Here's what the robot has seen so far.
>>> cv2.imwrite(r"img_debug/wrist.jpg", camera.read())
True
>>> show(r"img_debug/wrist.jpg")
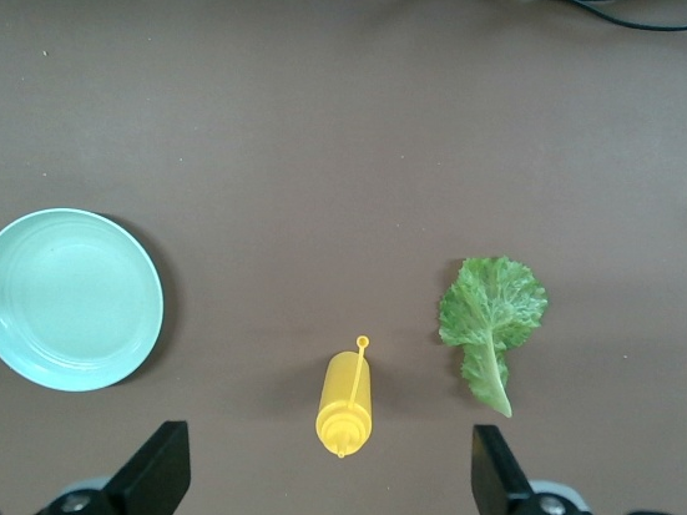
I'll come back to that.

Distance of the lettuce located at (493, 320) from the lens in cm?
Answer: ~51.6 cm.
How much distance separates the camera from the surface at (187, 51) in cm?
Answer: ~51.4 cm.
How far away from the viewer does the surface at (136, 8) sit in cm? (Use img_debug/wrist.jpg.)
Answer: ~51.1 cm.
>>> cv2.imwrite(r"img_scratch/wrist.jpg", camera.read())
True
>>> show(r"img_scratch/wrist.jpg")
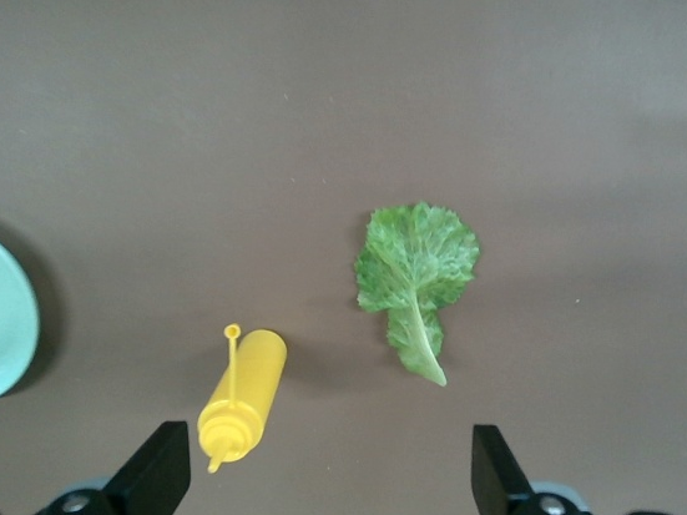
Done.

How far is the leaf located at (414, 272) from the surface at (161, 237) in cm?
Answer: ~24.2 cm.
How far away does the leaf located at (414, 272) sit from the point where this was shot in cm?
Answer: ~44.8 cm.
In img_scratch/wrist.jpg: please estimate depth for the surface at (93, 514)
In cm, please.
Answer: ~10.5 cm.
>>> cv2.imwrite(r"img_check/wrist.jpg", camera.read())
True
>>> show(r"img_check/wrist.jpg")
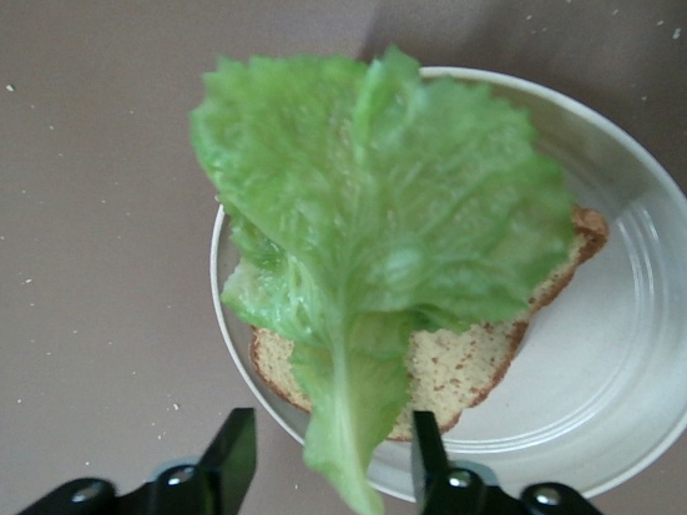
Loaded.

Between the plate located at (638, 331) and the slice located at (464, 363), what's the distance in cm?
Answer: ~6.7 cm.
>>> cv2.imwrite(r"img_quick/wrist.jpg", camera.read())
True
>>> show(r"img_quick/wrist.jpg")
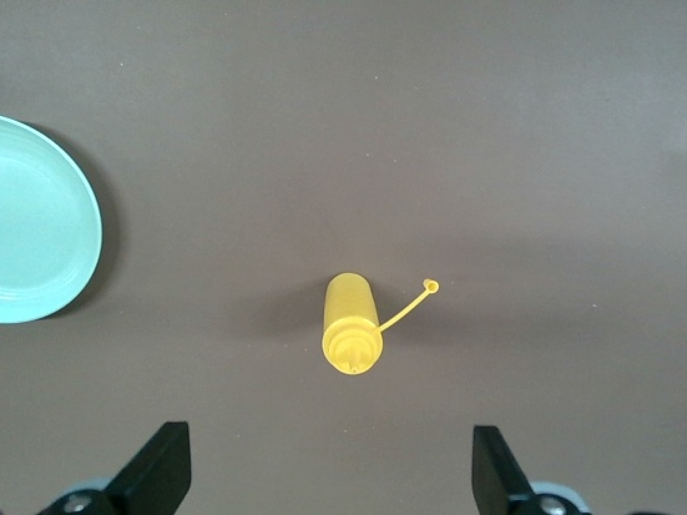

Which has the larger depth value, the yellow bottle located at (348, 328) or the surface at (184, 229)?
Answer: The surface at (184, 229).
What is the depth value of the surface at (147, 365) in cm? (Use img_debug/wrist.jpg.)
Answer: ~55.7 cm.
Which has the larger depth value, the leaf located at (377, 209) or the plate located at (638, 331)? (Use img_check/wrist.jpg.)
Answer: The plate.
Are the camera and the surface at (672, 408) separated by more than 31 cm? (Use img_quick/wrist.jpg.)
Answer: Yes.
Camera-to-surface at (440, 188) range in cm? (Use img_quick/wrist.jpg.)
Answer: ~49.1 cm.
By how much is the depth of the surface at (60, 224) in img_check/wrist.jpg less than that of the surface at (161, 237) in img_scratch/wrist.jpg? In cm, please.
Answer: 18.4 cm.
